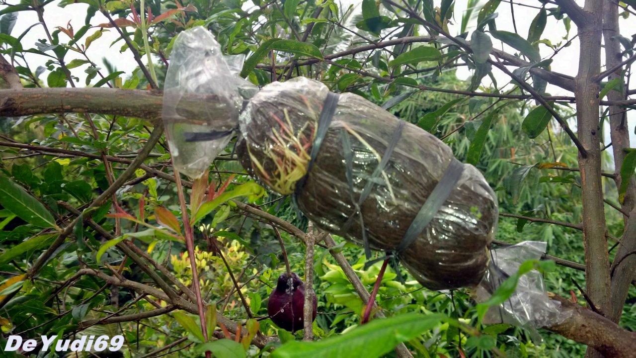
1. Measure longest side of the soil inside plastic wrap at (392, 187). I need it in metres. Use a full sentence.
The longest measurement of the soil inside plastic wrap at (392, 187) is around 0.245 metres.
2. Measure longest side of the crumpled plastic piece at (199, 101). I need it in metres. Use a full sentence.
The longest measurement of the crumpled plastic piece at (199, 101) is around 0.135 metres.
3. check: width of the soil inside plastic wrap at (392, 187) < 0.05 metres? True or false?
False.
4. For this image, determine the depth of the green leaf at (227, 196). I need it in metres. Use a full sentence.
The green leaf at (227, 196) appears at a camera distance of 0.467 metres.
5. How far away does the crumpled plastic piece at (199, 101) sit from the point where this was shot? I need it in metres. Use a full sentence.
The photo places the crumpled plastic piece at (199, 101) at a depth of 0.481 metres.
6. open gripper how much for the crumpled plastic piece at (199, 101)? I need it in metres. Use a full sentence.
The crumpled plastic piece at (199, 101) is approximately 0.070 metres in width.
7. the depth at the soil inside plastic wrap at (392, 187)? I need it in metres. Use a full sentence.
The z-distance from the camera to the soil inside plastic wrap at (392, 187) is 0.468 metres.
